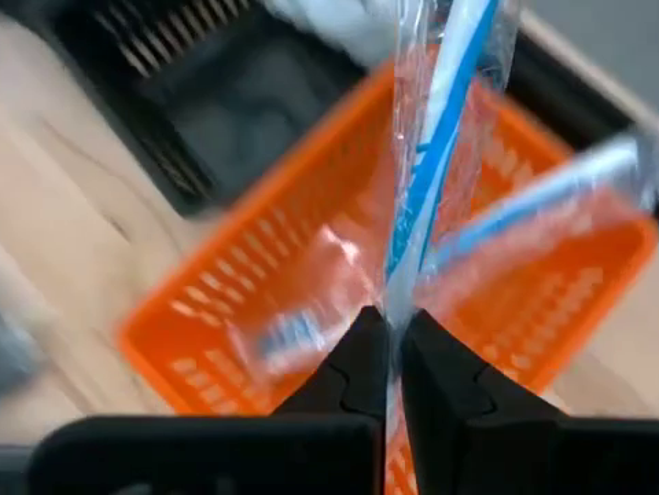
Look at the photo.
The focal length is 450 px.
| distance from camera to the orange bin at (254, 296) | 18 cm. |
| pixel (107, 352) depth estimate | 20 cm. |
| camera-to-pixel (173, 26) distance | 22 cm. |
| Euclidean pixel (107, 352)–the orange bin at (254, 296) | 8 cm. |
| line length pixel (501, 341) to pixel (613, 162) | 8 cm. |
| pixel (36, 437) distance to camera | 19 cm. |
